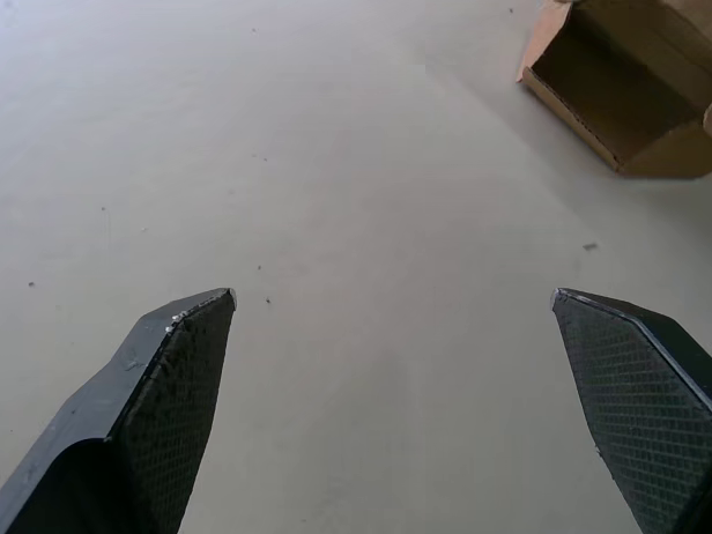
[request] From the camera's point of view, which is nearer: the surface at (379,252) or the surface at (633,409)?
[1] the surface at (633,409)
[2] the surface at (379,252)
[reply] [1] the surface at (633,409)
[request] Tell me if the surface at (222,333) is farther away than the surface at (449,108).
[1] No
[2] Yes
[reply] [1] No
[request] Which one is farther, camera-wise: the surface at (339,383) or the surface at (628,357)?
[1] the surface at (339,383)
[2] the surface at (628,357)
[reply] [1] the surface at (339,383)
